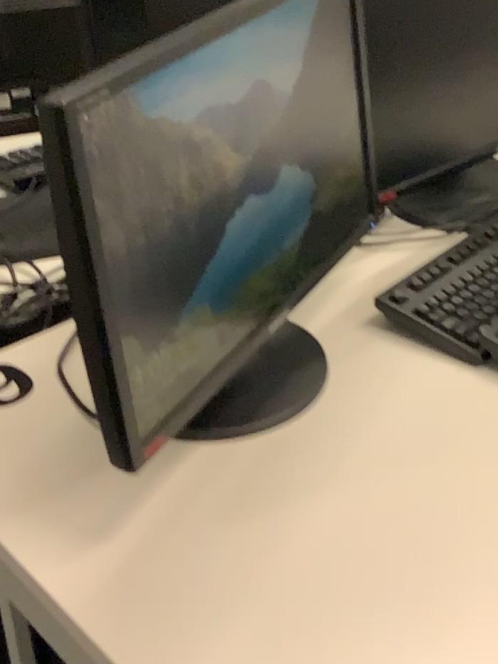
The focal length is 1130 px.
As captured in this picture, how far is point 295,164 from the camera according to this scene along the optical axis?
1277mm

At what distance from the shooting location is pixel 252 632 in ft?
3.27

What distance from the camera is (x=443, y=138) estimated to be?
1527mm

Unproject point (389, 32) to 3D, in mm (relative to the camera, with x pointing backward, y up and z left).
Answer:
(-1414, 385, -181)

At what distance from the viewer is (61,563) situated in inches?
43.0

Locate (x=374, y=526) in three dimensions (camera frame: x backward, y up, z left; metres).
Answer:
(-1.10, -0.18, -0.12)

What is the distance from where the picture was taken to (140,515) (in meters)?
1.14

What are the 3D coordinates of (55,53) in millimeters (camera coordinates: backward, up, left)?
(-1609, 398, 278)

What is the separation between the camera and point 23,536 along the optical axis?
113cm

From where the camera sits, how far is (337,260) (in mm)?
1457

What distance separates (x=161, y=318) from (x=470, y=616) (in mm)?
383

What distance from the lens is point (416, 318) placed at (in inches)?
53.1

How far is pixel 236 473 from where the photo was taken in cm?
118
